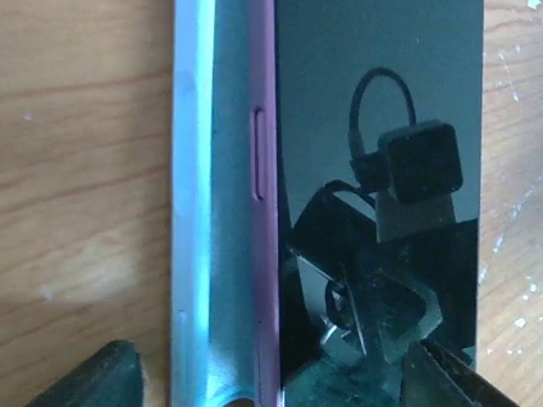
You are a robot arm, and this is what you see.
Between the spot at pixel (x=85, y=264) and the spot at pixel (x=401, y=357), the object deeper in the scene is the spot at pixel (x=401, y=357).
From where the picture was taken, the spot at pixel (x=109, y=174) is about 9.2 centimeters away.
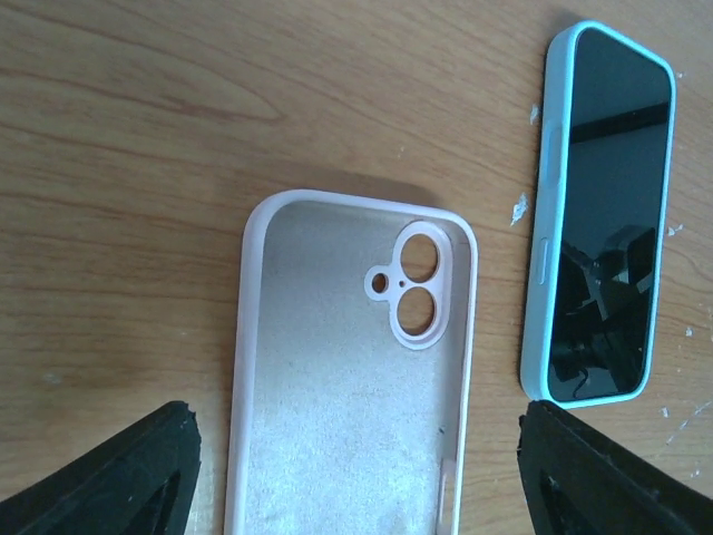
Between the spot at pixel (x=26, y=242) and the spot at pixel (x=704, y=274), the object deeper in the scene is the spot at pixel (x=704, y=274).
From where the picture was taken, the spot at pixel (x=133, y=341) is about 10.7 centimeters away.
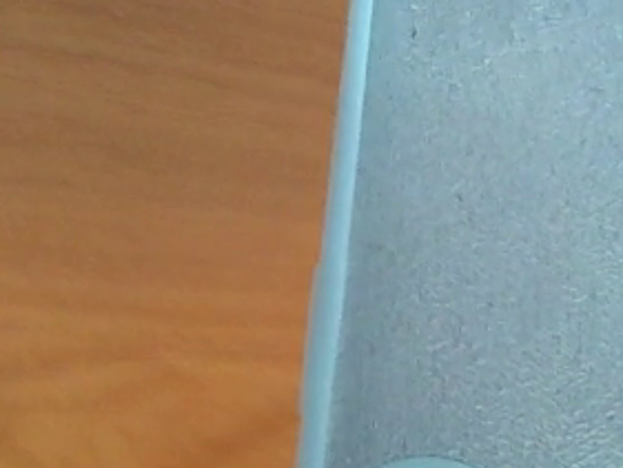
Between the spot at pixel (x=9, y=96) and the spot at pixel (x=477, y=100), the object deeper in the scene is the spot at pixel (x=9, y=96).
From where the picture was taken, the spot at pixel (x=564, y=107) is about 11.7 centimeters away.
